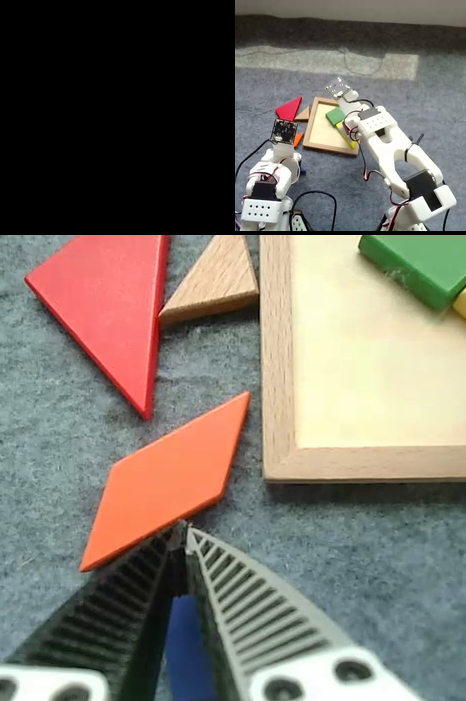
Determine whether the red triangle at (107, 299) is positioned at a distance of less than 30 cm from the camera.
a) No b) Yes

b)

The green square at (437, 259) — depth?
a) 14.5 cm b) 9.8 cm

a)

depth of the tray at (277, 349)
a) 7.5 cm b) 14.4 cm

b)

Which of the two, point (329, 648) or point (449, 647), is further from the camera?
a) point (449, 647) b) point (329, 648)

a)

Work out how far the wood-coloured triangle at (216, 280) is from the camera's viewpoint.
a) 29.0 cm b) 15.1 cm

b)

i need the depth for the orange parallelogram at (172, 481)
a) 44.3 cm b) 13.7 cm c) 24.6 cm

b)

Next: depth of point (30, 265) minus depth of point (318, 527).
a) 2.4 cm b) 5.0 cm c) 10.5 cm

a)

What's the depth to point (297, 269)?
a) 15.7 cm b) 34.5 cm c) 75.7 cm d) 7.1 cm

a)

